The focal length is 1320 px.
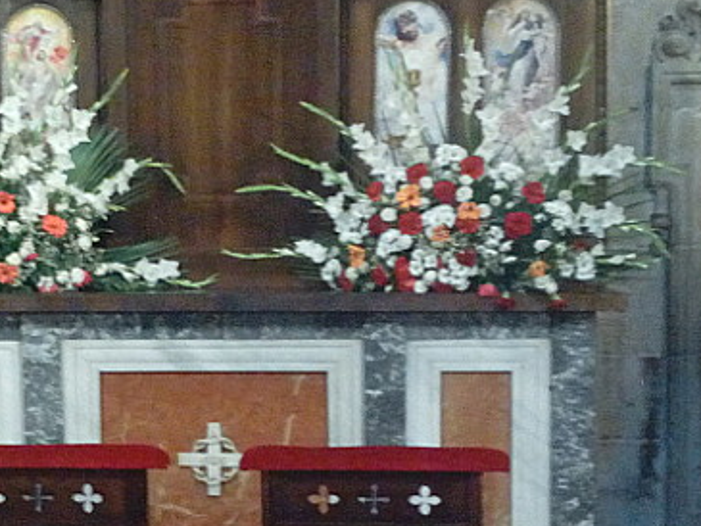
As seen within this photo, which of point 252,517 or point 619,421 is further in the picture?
point 619,421

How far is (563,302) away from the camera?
4228mm

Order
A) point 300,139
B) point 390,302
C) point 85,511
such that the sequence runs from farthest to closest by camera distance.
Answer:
point 300,139
point 390,302
point 85,511

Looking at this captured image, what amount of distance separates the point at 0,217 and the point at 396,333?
1.37 metres

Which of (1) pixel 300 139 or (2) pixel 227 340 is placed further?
(1) pixel 300 139

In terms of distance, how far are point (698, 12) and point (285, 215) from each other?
1.82 meters

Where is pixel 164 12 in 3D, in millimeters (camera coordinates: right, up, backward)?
(-723, 969, -5135)

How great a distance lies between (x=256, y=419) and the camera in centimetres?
433

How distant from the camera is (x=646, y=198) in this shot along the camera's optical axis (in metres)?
5.38

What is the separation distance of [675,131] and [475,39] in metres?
0.89

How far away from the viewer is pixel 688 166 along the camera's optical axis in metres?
5.40

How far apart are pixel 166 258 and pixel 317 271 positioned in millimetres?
711

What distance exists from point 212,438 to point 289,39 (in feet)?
5.50

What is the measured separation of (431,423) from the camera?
4310 mm

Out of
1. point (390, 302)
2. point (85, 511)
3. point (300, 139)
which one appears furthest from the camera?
point (300, 139)

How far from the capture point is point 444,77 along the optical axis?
17.1 ft

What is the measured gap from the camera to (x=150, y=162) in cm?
489

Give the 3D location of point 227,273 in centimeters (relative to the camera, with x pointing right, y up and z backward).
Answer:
(-47, -4, -505)

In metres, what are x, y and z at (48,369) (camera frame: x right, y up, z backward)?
(-1.01, -0.35, -4.35)

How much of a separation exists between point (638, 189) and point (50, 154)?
228 centimetres

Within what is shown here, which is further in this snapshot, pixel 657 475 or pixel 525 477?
pixel 657 475

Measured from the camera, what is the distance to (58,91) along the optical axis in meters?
4.87

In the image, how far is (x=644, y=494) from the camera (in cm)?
550
